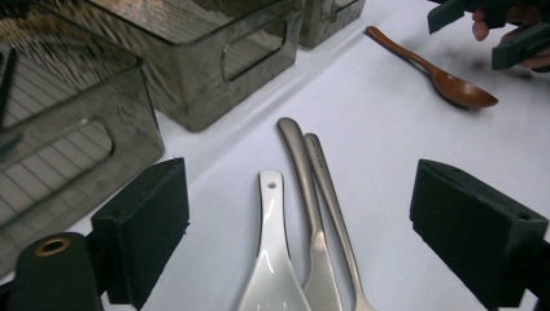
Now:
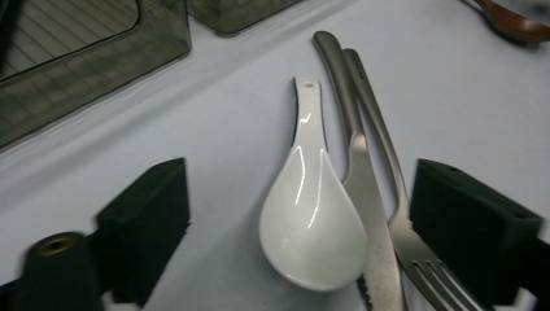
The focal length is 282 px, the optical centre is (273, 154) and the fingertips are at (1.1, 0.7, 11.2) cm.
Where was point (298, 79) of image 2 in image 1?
[263, 179]
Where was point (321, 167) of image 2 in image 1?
[284, 274]
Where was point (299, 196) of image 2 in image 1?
[265, 310]
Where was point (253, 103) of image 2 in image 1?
[223, 204]
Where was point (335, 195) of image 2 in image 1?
[297, 304]
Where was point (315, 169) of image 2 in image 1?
[279, 277]
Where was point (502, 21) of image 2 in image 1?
[446, 86]
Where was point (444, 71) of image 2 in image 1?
[395, 146]
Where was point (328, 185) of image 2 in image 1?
[291, 294]
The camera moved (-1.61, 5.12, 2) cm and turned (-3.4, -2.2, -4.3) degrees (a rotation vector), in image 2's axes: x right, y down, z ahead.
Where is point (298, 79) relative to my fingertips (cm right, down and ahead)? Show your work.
Same point in image 1: (263, 179)
Lens distortion: small
With the camera's turn undone = (263, 179) rotated by (3.4, 2.2, 4.3) degrees = (273, 162)
Disparity in y = 162 - 79 = 83 px
Pixels from centre = 162 - 154 = 8 px
Depth = (focal length × move down - pixels from centre × move ahead) / disparity = (282 × 5.12 - 8 × 2) / 83 = (1443.84 - 16) / 83 = 1427.84 / 83 = 17.2 cm
Right of the camera = (x - centre x) × depth / focal length = (298 - 273) × 17.2 / 282 = 1.5 cm
Down from the camera = (y - centre y) × depth / focal length = (79 - 154) × 17.2 / 282 = -4.6 cm
From the fingertips = (right, down, depth) - fingertips = (1.5, -4.6, 17.2) - (1.1, 0.7, 11.2) = (0.4, -5.3, 6.0) cm
Is that point where the fingertips would close? no
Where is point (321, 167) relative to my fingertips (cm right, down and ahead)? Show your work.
Same point in image 1: (284, 274)
Lens distortion: small
With the camera's turn undone = (284, 274) rotated by (3.4, 2.2, 4.3) degrees = (286, 256)
Disparity in y = 256 - 167 = 89 px
Pixels from centre = 256 - 154 = 102 px
Depth = (focal length × move down - pixels from centre × move ahead) / disparity = (282 × 5.12 - 102 × 2) / 89 = (1443.84 - 204) / 89 = 1239.84 / 89 = 13.9 cm
Right of the camera = (x - centre x) × depth / focal length = (321 - 273) × 13.9 / 282 = 2.4 cm
Down from the camera = (y - centre y) × depth / focal length = (167 - 154) × 13.9 / 282 = 0.6 cm
From the fingertips = (right, down, depth) - fingertips = (2.4, 0.6, 13.9) - (1.1, 0.7, 11.2) = (1.3, -0.1, 2.7) cm
Is that point where the fingertips would close? no
